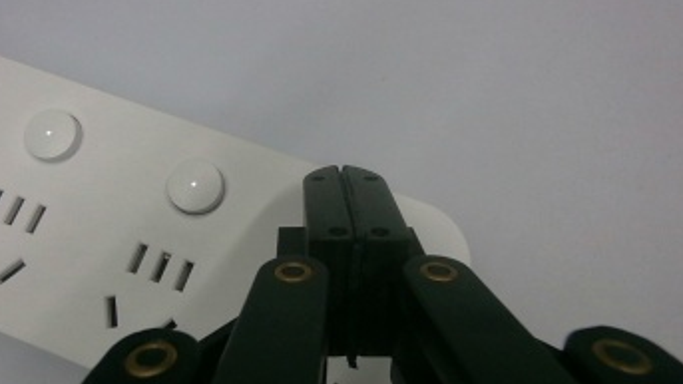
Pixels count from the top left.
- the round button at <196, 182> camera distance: 11 cm
